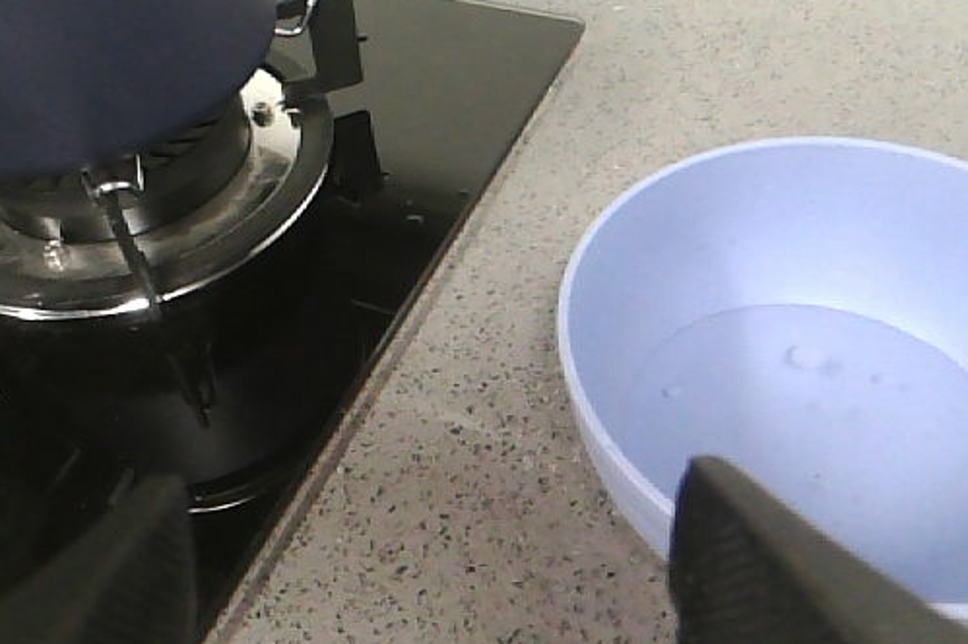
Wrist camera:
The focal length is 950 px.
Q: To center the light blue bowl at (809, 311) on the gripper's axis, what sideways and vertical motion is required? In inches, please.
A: right: 4.9 in, then down: 2.0 in
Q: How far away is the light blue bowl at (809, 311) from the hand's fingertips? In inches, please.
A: 9.2 in
